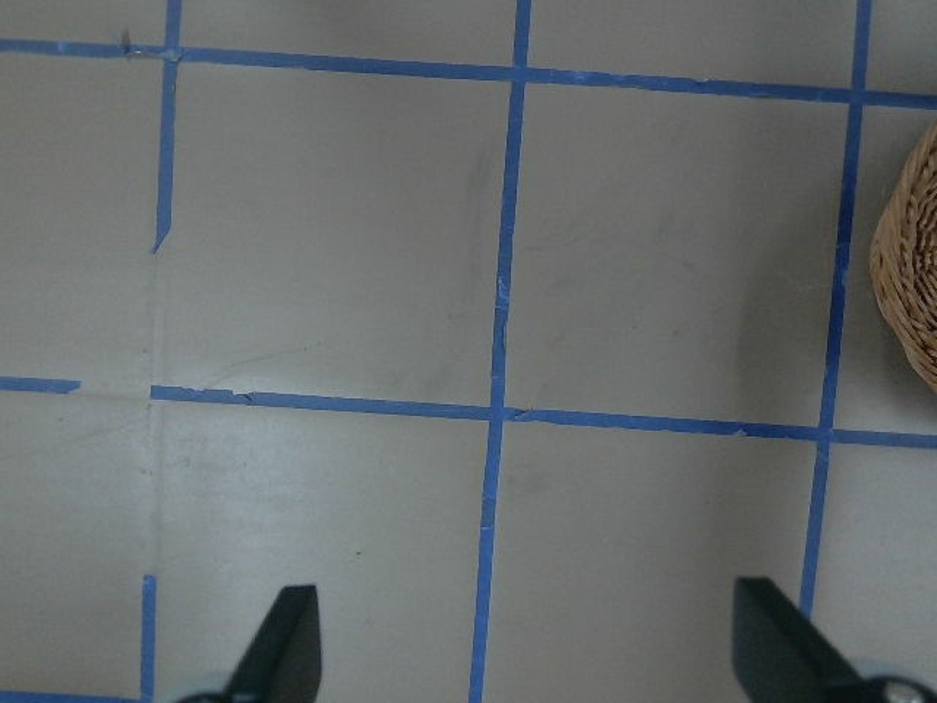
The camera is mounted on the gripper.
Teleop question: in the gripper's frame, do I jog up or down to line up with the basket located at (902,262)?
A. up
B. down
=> A.
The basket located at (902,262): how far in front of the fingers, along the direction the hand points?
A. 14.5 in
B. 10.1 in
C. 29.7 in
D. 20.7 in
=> B.
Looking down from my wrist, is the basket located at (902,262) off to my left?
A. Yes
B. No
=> B.
